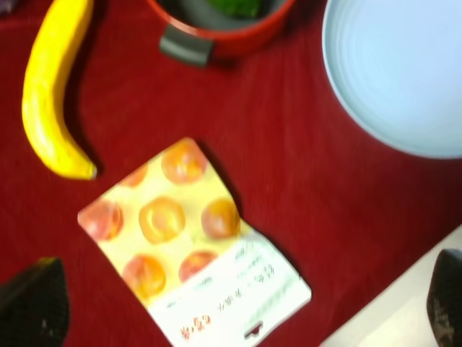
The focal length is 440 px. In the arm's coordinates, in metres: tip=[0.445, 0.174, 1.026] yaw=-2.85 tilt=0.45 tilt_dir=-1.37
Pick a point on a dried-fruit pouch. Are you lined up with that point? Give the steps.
Dried-fruit pouch: at (169, 228)
Spot straight below the gripper: (225, 221)
Gap right in the picture ≈ -0.052 m
Gap up in the picture ≈ -0.005 m
Picture right, in the arm's axes = (cos(yaw), sin(yaw)) = (cos(-2.85), sin(-2.85)) = (-0.958, -0.287)
Picture up, in the arm's axes = (-sin(yaw), cos(yaw)) = (0.287, -0.958)
Move = gap right × picture right + gap up × picture up = -0.052 × (-0.958, -0.287) + (-0.005) × (0.287, -0.958) = (0.048, 0.020) m
New position = tip + move = (0.445, 0.174) + (0.048, 0.020) = (0.493, 0.194) m
Distance to move = √(0.048² + 0.020²) = 0.052 m
Lined up (within 0.02 m)? 0.052 ≥ 0.02, so no
